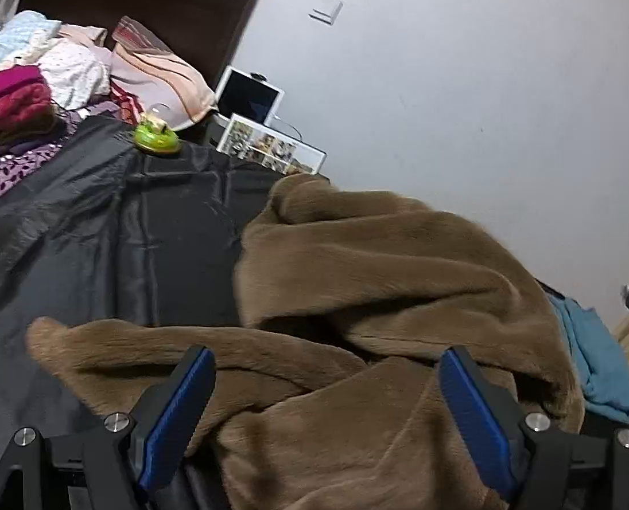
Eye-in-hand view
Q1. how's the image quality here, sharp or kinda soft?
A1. a bit soft and grainy

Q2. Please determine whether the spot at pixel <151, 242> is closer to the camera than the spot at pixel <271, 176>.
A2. Yes

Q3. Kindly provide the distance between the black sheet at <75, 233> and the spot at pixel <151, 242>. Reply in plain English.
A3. Straight-line distance, the black sheet at <75, 233> to the spot at pixel <151, 242>: 80 mm.

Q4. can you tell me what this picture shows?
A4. a gripper with blue pads is in front of a rumpled brown fuzzy blanket on a black covering, with piled fabrics and a white-framed screen near a pale wall behind.

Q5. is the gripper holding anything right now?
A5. no, its jaws are open and don't seem to be gripping anything.

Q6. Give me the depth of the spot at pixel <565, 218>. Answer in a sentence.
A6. Measured from the camera, the spot at pixel <565, 218> is 1025 mm away.

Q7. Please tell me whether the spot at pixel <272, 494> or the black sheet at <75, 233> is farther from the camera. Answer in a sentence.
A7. Comparing the spot at pixel <272, 494> with the black sheet at <75, 233>, the object at greater depth is the black sheet at <75, 233>.

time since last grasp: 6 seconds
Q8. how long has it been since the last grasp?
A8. 6 seconds

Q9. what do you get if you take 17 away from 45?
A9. 45 minus 17 is 28.

